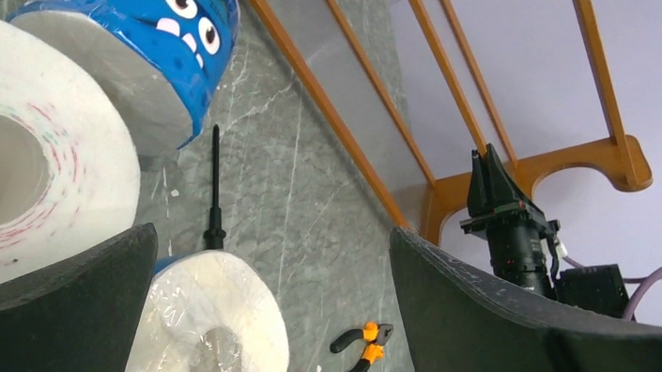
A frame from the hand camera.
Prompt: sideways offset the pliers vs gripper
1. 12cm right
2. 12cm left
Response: 1. 12cm right

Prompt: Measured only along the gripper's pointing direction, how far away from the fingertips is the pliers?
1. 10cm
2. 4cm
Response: 1. 10cm

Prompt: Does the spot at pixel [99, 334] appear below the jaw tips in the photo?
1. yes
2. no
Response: 1. yes

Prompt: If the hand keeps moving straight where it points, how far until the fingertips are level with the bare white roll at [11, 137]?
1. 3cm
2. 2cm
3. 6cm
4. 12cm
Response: 2. 2cm

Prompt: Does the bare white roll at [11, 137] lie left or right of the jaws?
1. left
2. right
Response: 1. left

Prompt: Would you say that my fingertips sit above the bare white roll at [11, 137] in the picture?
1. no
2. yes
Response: 1. no

